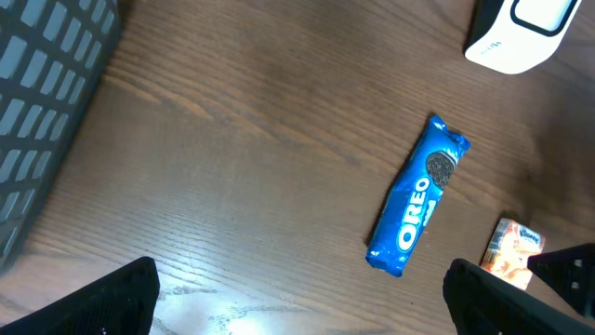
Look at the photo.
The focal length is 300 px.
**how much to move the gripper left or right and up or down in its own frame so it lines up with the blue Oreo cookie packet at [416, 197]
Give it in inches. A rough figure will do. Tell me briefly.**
Move the gripper 5in right and 4in down.

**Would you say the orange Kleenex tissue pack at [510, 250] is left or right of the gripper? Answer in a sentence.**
Aligning the TCP with the orange Kleenex tissue pack at [510, 250] requires a shift to the right.

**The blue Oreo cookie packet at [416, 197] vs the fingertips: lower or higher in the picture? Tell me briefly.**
The blue Oreo cookie packet at [416, 197] is higher in the picture.

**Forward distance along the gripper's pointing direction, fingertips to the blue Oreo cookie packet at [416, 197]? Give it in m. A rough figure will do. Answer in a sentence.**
The forward offset of the blue Oreo cookie packet at [416, 197] from the gripper's fingertips along the gripper's axis is 0.23m.

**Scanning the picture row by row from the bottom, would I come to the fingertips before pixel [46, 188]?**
Yes.

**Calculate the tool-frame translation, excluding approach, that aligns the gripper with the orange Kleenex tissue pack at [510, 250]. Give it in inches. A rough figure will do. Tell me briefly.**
It's 11in right and 7in down.

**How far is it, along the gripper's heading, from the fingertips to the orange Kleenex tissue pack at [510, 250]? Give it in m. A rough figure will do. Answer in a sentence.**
The axial distance from the jaws to the orange Kleenex tissue pack at [510, 250] is 0.22m.

